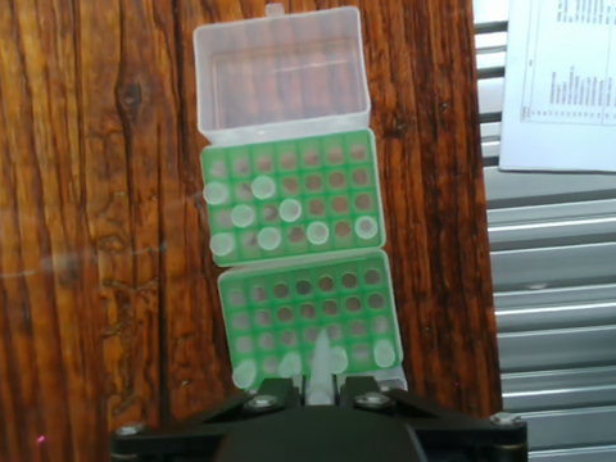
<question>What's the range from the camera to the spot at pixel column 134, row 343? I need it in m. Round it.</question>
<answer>0.56</answer>
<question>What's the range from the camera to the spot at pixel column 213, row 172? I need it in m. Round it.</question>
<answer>0.41</answer>
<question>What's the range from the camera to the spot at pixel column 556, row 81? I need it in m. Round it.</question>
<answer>0.51</answer>
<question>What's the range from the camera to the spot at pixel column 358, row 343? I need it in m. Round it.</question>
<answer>0.41</answer>
